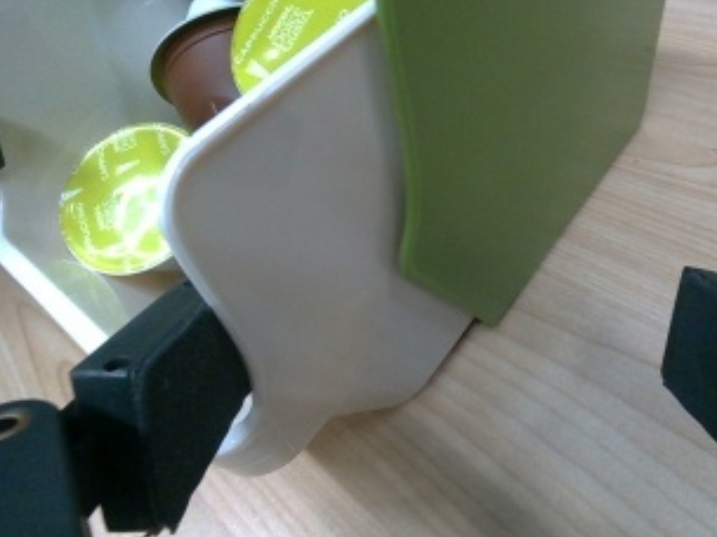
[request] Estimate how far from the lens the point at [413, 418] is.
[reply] 0.159m.
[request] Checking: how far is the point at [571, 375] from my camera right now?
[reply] 0.152m.
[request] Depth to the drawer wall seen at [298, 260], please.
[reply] 0.080m.
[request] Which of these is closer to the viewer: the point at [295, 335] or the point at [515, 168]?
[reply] The point at [295, 335].
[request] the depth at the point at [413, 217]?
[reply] 0.104m.
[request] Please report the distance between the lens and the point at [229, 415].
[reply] 0.082m.
